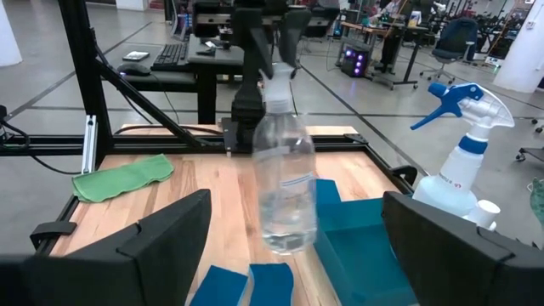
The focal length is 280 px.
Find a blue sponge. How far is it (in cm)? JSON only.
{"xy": [270, 274], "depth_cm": 44.3}
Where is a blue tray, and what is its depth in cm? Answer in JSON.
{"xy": [367, 277], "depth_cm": 46.8}
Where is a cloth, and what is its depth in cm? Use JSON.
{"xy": [99, 185], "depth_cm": 59.7}
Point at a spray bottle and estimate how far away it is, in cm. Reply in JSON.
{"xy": [469, 101], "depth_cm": 37.6}
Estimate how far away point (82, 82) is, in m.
0.608
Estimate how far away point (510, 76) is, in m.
4.866
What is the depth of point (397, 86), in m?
4.983
